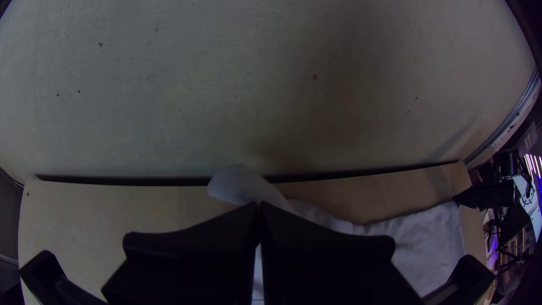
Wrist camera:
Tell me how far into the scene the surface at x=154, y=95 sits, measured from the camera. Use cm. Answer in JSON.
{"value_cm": 13.0}
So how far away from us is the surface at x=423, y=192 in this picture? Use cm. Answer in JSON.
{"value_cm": 28.9}
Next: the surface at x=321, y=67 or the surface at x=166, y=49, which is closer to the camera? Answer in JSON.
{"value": "surface at x=166, y=49"}
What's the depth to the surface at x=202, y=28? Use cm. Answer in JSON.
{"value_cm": 9.5}
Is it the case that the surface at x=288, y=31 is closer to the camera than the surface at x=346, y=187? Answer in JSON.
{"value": true}
